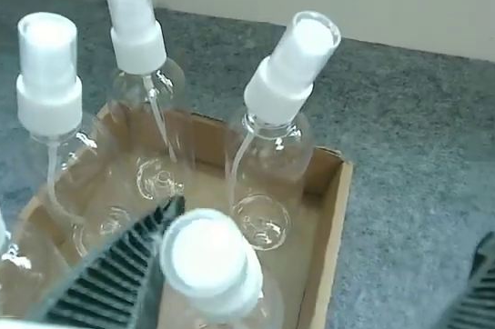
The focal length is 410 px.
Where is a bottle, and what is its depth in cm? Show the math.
Location: (269, 139)
Endpoints: (232, 117), (311, 137)
Span in the image = sqrt((311 - 232)^2 + (137 - 117)^2) = 81 px
Actual span: about 3.6 cm
Depth = focal length * actual span / span in the image = 410 * 3.6 / 81 = 18.2 cm
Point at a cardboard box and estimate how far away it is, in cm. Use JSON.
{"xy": [301, 264], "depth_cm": 23.1}
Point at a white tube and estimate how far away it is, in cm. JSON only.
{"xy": [147, 83], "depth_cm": 19.2}
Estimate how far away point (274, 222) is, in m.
0.24
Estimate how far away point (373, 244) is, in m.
0.24
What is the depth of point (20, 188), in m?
0.26
